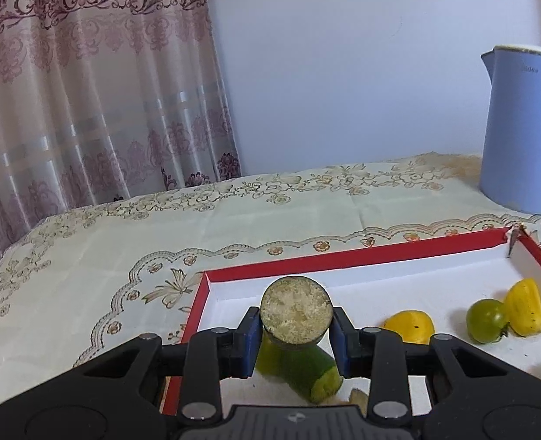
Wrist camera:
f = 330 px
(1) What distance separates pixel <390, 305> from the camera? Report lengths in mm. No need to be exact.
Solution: It's 263 mm away.
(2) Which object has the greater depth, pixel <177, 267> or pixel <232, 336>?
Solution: Pixel <177, 267> is more distant.
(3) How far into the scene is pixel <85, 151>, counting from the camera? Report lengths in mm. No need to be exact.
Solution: The depth is 867 mm.
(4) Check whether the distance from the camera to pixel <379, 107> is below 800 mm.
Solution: no
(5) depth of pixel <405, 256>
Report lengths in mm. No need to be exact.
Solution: 287 mm.
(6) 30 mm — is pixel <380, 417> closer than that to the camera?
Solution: no
